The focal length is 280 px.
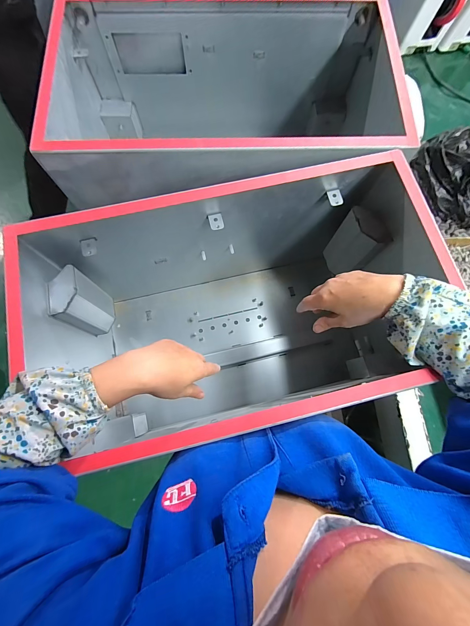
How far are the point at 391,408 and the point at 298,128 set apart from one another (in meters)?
0.67

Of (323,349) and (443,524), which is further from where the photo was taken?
(323,349)

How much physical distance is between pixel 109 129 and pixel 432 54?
955 mm

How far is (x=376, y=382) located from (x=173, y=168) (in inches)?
15.29

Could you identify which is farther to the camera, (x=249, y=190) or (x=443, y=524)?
(x=249, y=190)

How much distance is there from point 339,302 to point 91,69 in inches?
25.22

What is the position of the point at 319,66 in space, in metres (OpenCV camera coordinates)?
(0.163, -0.477, 0.556)

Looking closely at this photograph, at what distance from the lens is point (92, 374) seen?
0.880ft

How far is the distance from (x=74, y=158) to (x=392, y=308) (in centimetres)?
44.8

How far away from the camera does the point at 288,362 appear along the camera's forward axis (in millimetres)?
600

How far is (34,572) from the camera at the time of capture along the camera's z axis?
161 millimetres

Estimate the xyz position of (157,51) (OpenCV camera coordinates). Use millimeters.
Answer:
(-142, -477, 521)

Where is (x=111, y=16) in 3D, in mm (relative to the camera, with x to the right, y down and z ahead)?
(-203, -488, 472)

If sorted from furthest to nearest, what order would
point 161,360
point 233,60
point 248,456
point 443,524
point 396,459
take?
point 396,459
point 233,60
point 161,360
point 248,456
point 443,524

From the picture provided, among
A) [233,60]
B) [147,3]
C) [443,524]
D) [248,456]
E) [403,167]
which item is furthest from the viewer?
[233,60]

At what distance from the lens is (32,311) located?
361 millimetres

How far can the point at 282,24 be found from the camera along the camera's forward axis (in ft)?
1.63

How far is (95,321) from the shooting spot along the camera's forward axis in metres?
0.48

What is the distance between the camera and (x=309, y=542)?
88mm

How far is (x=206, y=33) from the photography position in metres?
0.50

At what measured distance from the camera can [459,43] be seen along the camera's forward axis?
83.8 cm

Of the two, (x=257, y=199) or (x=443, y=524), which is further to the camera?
(x=257, y=199)

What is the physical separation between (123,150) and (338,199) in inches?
12.51
